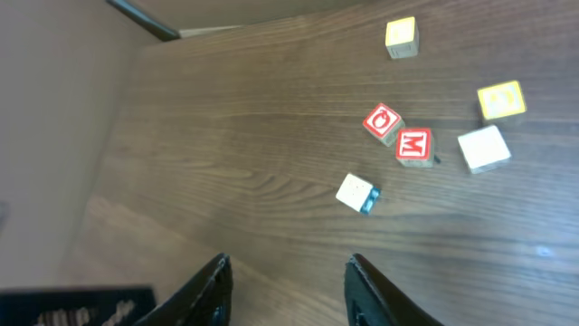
Query: To keep clear of the whitish block @ (483, 146), which way should the gripper head, left or right, from the camera's view?
Result: left
Query: After mirroring the image left-to-right, on which side of the gripper, left or right, would the whitish block @ (483, 146) sit?
Result: left
